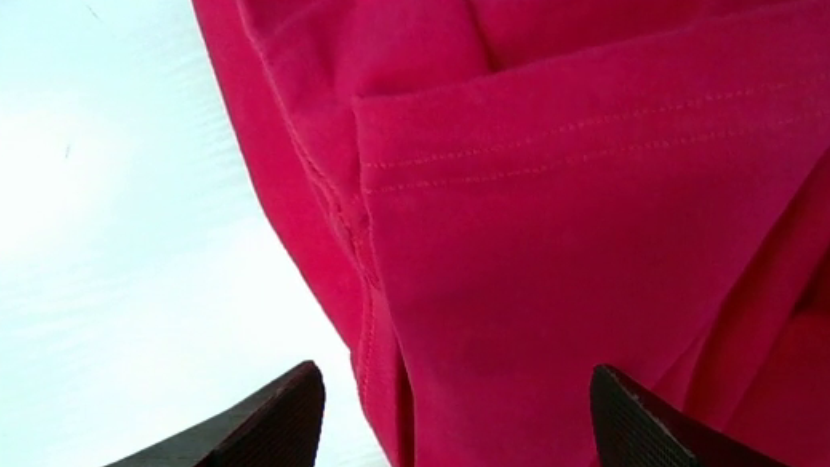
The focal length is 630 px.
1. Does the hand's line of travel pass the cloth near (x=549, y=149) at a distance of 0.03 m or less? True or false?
False.
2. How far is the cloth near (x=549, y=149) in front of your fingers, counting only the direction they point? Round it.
That'd be 0.03 m.
